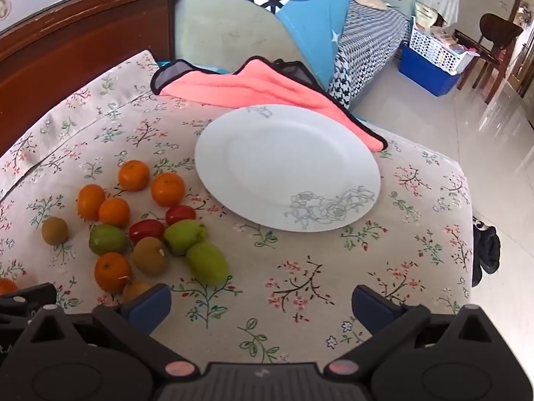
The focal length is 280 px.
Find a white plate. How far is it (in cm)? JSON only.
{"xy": [286, 168], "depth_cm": 29.7}
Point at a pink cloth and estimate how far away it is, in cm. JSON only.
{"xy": [257, 83], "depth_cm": 35.8}
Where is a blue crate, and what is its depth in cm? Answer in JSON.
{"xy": [415, 66], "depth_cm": 133.5}
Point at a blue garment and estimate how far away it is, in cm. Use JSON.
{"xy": [309, 2], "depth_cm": 30.8}
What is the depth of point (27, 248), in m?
0.21
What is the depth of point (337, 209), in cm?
25.9
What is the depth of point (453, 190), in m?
0.32
